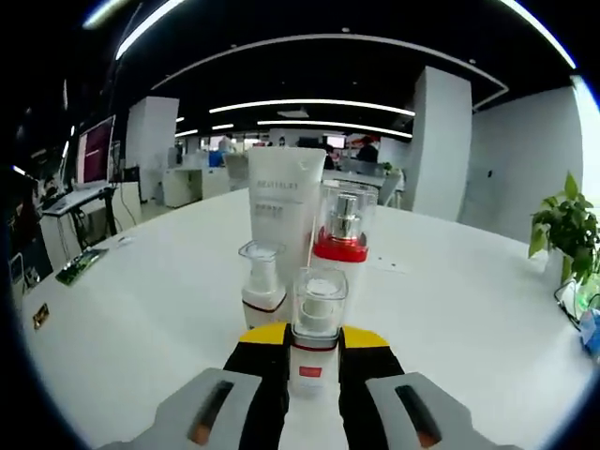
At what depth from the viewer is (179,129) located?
428.2 centimetres

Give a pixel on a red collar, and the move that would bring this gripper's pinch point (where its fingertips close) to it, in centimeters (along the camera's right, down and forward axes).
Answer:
(340, 250), offset (0.7, -4.5, 0.1)

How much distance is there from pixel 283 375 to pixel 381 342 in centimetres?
4.8

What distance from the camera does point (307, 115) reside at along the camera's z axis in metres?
4.713

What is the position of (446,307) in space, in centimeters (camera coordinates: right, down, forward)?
(21.5, 11.7, 25.1)

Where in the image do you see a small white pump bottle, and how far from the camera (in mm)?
[262, 285], 130 mm

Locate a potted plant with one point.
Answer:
(567, 231)

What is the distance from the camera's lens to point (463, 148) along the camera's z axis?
1.889 meters

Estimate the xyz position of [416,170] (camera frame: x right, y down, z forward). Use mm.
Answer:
(1386, -870, 2293)

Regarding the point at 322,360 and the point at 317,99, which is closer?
the point at 322,360

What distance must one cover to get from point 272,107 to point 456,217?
509.5cm

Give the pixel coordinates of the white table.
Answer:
[450, 319]

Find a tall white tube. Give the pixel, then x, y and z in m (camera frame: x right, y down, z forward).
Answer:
(287, 202), at (-0.017, -0.023, 0.133)

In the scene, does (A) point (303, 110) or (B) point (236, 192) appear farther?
(A) point (303, 110)

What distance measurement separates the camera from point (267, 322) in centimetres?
13.3

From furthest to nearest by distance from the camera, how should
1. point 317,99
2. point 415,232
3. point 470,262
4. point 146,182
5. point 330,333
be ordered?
point 317,99, point 146,182, point 415,232, point 470,262, point 330,333

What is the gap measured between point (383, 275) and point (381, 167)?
351.9 centimetres

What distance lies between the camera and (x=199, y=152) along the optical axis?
2.566 m

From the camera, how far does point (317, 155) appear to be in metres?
0.124

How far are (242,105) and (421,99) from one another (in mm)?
4248

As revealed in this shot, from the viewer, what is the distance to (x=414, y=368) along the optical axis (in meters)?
0.158

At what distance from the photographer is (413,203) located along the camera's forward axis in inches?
93.25

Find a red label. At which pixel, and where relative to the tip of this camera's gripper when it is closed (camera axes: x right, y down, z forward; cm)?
(310, 372), offset (-1.3, 3.6, -1.9)
